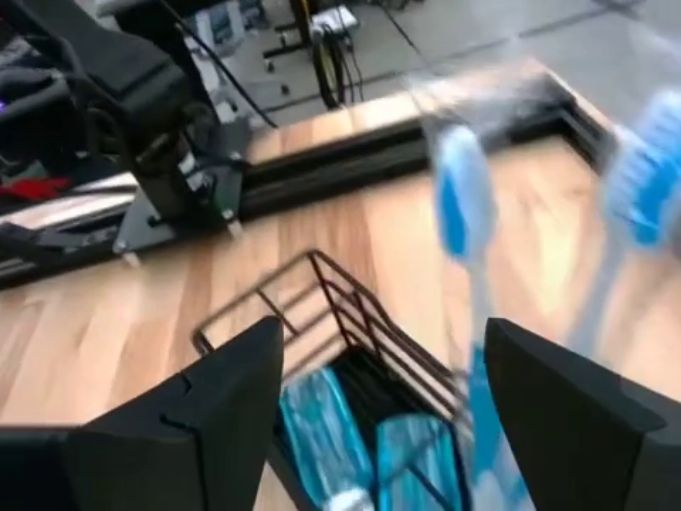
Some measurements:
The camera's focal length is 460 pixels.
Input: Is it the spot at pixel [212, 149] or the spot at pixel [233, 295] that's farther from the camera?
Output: The spot at pixel [212, 149]
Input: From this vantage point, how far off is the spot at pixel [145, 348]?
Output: 35.9 centimeters
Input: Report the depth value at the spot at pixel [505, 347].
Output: 9.3 centimeters
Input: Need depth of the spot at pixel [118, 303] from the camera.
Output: 40.8 centimeters
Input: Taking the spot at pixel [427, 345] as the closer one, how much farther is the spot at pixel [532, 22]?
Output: 231.1 centimeters
